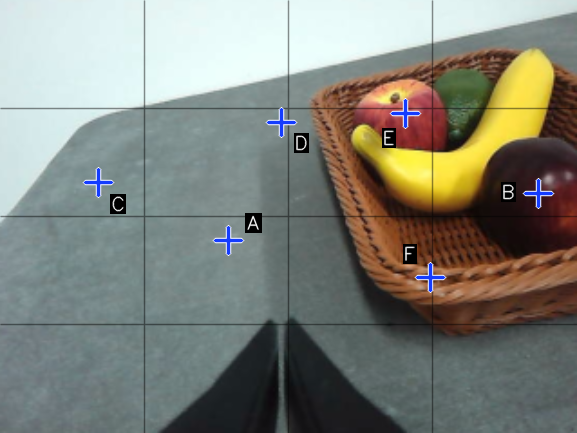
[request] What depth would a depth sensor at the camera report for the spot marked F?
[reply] roughly 8.2 in
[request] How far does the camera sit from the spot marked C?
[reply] roughly 20.2 in
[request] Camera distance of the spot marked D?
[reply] roughly 22.1 in
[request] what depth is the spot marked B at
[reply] roughly 10.0 in
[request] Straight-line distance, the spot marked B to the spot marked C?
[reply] roughly 16.9 in
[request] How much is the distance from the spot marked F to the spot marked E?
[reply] roughly 6.2 in
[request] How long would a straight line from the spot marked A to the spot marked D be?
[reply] roughly 9.2 in
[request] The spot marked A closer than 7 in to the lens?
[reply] nope
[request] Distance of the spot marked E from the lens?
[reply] roughly 13.1 in
